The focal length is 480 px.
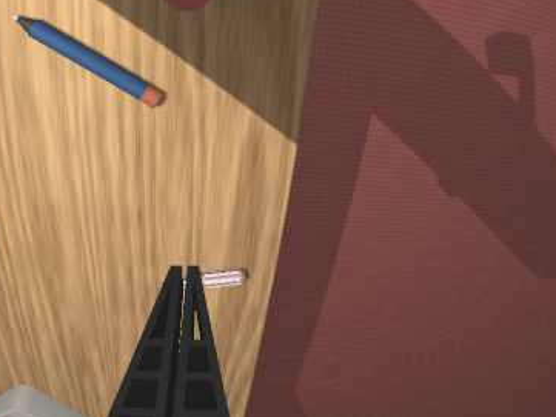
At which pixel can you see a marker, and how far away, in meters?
[90, 60], 0.348 meters

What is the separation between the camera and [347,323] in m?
1.550

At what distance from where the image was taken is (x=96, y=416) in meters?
0.666

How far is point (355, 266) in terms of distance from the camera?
1.404 meters

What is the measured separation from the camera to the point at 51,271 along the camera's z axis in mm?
488

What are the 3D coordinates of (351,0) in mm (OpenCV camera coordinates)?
(170, -441, 965)

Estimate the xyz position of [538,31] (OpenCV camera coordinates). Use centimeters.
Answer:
(67.0, -42.5, 104.1)

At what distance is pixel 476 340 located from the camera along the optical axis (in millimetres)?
1712

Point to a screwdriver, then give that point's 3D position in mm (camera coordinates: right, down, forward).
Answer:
[222,277], at (-57, 72, 496)

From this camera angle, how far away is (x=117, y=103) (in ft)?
1.274

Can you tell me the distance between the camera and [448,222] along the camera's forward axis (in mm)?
1349

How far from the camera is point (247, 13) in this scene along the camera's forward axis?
358 millimetres
